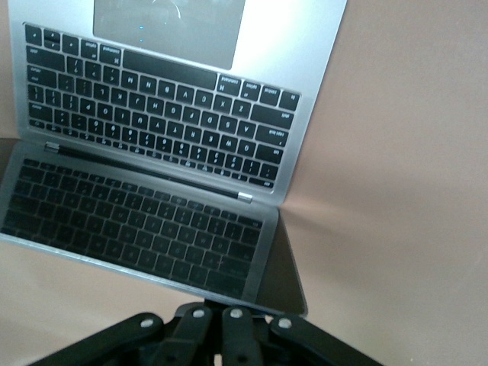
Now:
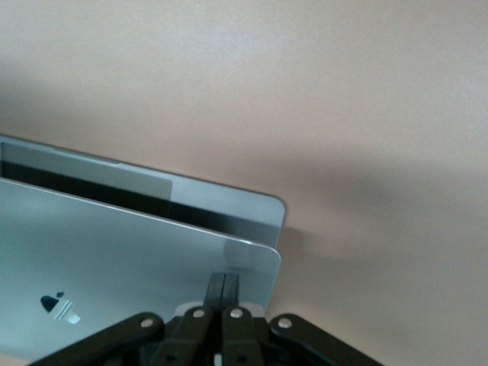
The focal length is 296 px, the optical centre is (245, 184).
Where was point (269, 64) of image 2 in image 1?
out of view
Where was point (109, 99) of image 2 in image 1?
out of view
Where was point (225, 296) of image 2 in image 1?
on the gripper
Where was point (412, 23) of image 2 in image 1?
out of view
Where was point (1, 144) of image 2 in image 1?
out of view
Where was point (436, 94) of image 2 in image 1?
out of view
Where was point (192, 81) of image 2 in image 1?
out of view
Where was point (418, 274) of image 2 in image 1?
[452, 67]
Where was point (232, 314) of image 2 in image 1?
on the gripper
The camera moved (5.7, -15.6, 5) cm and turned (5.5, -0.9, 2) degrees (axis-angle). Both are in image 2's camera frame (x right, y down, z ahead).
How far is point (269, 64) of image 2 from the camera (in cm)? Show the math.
In image 1: out of view, so can't triangulate
Estimated depth ≈ 19.4 cm
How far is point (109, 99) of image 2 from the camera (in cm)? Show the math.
In image 1: out of view, so can't triangulate
Estimated depth ≈ 21.1 cm
